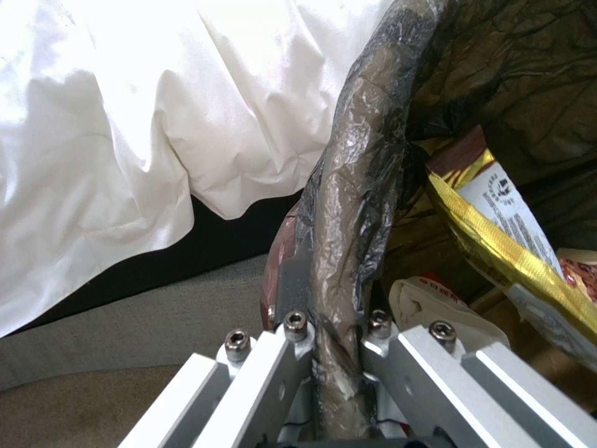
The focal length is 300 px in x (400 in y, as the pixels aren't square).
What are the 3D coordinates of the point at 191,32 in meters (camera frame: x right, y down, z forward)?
(-0.085, -0.118, 0.240)

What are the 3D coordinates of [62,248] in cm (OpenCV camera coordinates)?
(-23.5, 1.5, 29.9)

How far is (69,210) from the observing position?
283 millimetres

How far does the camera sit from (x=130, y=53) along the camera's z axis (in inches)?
9.38

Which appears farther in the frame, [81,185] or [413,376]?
[81,185]

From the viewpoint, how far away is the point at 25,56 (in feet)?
0.725

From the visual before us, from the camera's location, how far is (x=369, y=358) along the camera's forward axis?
10.0 centimetres

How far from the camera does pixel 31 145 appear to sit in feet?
0.795

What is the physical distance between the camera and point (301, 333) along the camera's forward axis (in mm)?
99

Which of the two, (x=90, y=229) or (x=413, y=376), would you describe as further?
(x=90, y=229)

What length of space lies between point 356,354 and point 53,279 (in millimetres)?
348

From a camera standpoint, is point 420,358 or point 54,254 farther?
point 54,254

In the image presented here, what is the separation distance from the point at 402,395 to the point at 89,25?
28.4 centimetres

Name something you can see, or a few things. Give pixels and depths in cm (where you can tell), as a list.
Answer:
- bin liner (354, 205)
- white sheet (92, 142): 26.3 cm

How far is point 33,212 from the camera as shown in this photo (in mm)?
268

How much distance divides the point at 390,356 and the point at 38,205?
0.317 metres

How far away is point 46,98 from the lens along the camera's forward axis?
232mm

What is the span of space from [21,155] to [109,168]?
0.202 feet
